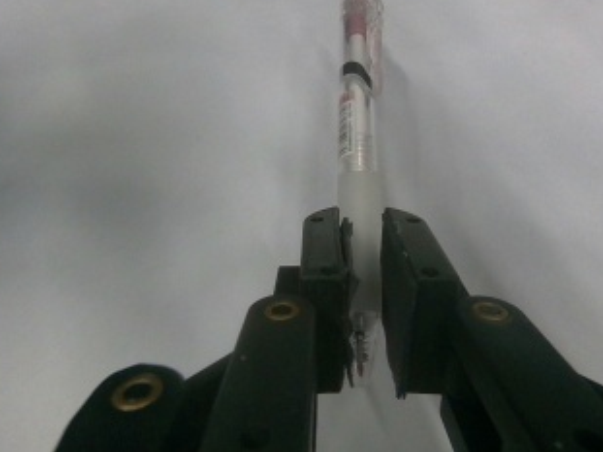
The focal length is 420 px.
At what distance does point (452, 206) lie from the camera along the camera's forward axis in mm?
147

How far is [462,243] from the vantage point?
14.1 centimetres

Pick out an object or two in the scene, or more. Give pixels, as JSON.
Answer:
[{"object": "clear pen", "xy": [355, 136]}]

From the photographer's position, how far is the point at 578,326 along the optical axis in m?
0.125

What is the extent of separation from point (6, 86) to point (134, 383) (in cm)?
18.7

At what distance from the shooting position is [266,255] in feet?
0.469

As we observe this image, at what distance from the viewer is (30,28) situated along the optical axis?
20.5 centimetres

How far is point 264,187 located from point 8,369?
0.098 m

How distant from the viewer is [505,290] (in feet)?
0.434

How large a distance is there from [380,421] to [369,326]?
0.047m

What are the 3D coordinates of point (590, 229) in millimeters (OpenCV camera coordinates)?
(100, 1, 140)

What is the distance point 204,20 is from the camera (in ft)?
0.662

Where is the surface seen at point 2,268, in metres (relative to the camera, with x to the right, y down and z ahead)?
(-0.101, 0.014, 0.147)

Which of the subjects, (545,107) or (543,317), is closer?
(543,317)

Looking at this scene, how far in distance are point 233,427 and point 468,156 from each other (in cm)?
14.0

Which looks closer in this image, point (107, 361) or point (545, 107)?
point (107, 361)

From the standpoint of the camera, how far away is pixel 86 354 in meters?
0.131

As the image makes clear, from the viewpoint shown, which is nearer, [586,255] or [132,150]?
[586,255]
